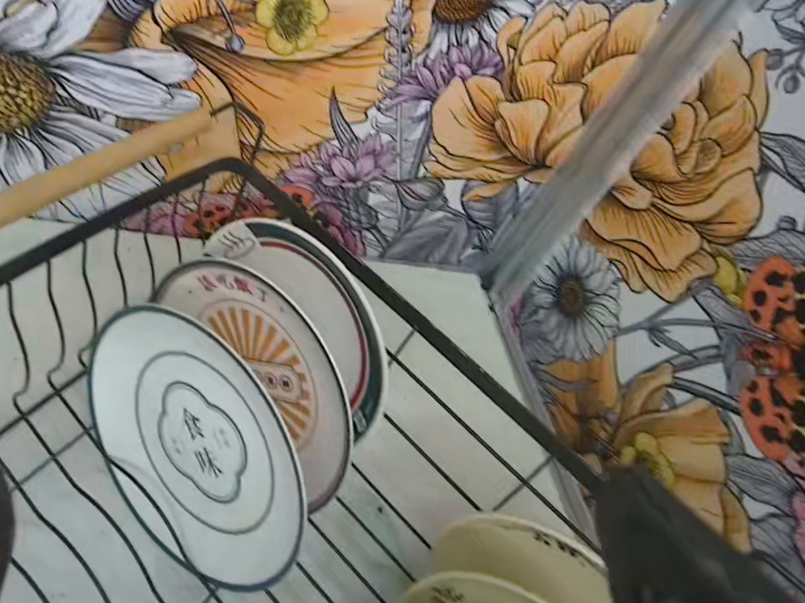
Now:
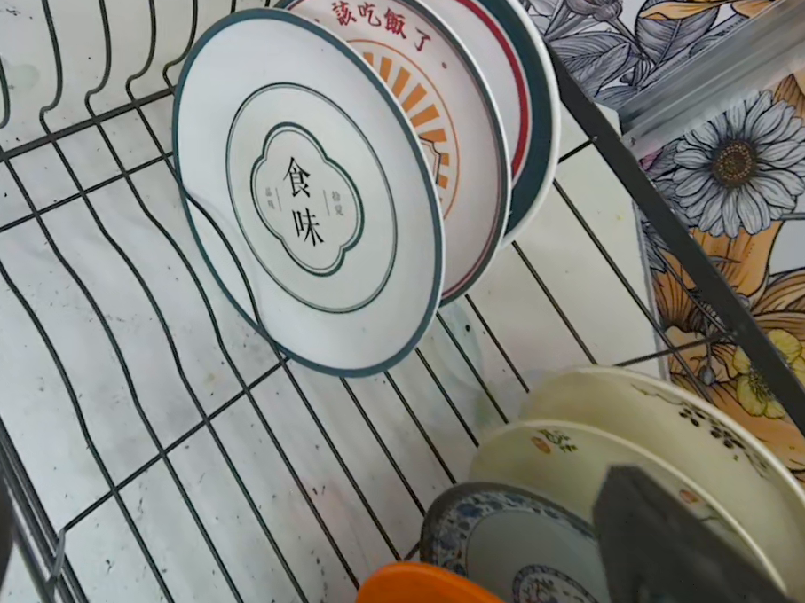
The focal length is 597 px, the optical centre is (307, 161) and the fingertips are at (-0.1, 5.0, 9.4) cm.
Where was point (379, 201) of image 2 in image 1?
[252, 429]
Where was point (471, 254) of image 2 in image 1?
[336, 450]
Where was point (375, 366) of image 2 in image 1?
[278, 574]
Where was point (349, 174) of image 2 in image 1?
[226, 412]
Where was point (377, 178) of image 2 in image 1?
[246, 412]
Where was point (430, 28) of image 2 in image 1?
[264, 286]
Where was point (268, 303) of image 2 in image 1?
[192, 540]
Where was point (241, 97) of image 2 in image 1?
[139, 369]
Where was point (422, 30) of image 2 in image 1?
[260, 288]
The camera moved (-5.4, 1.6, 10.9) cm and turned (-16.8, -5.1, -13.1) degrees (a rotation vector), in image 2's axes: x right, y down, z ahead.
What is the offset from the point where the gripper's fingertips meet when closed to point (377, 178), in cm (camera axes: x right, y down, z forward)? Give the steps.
Match in image 1: (246, 412)
Lens distortion: small
With the camera's turn undone = (246, 412) rotated by (16.8, 5.1, 13.1) degrees = (270, 211)
Shift in x = 270 - 377 = -107 px
Pixels from centre = 270 - 307 = -37 px
Depth = (focal length · move right - pixels from centre · move ahead) / shift = (597 · (-5.4) - (-37) · 10.9) / (-107) = (-3223.8 - (-403.3)) / (-107) = -2820.5 / (-107) = 26.4 cm
Right of the camera = (x - centre x) · depth / focal length = (377 - 307) · 26.4 / 597 = 3.1 cm
Down from the camera = (y - centre y) · depth / focal length = (178 - 161) · 26.4 / 597 = 0.8 cm
From the fingertips = (right, down, depth) - fingertips = (3.1, 0.8, 26.4) - (-0.1, 5.0, 9.4) = (3.2, -4.2, 17.0) cm
Between the fingers? no
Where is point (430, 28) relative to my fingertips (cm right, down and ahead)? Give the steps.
Match in image 1: (264, 286)
Lens distortion: small
With the camera's turn undone = (264, 286) rotated by (16.8, 5.1, 13.1) degrees = (311, 104)
Shift in x = 311 - 430 = -119 px
Pixels from centre = 311 - 307 = 4 px
Depth = (focal length · move right - pixels from centre · move ahead) / shift = (597 · (-5.4) - 4 · 10.9) / (-119) = (-3223.8 - 43.6) / (-119) = -3267.4 / (-119) = 27.5 cm
Right of the camera ≈ 5.6 cm
Down from the camera ≈ -5.7 cm
From the fingertips = (right, down, depth) - fingertips = (5.6, -5.7, 27.5) - (-0.1, 5.0, 9.4) = (5.7, -10.7, 18.1) cm
Between the fingers? no
